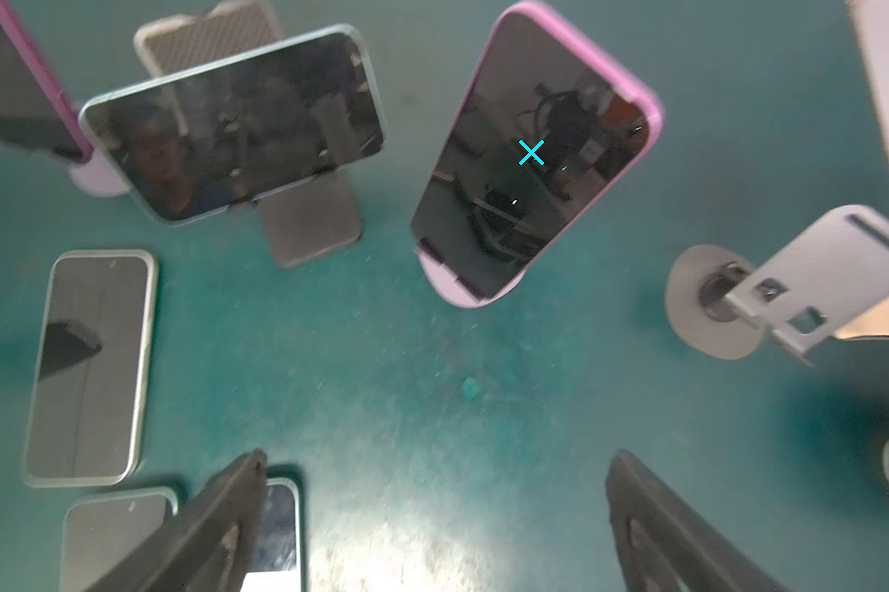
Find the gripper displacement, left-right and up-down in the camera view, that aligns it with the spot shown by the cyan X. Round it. 4 centimetres to the right and 5 centimetres up
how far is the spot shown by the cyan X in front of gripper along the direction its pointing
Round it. About 10 centimetres
